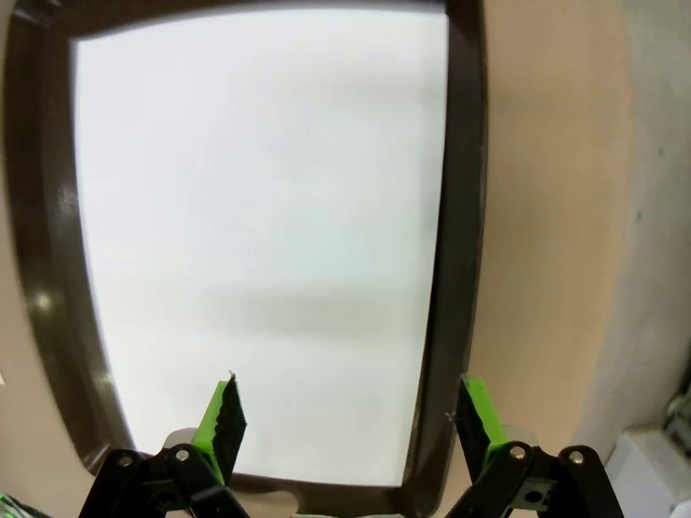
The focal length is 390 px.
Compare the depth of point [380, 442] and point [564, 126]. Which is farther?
Point [380, 442].
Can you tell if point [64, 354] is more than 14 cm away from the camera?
Yes.
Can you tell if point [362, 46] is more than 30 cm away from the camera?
No.
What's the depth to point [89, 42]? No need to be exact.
17 cm.
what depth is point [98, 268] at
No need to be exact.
21 cm.
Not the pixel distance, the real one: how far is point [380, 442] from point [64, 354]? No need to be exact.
24 cm.
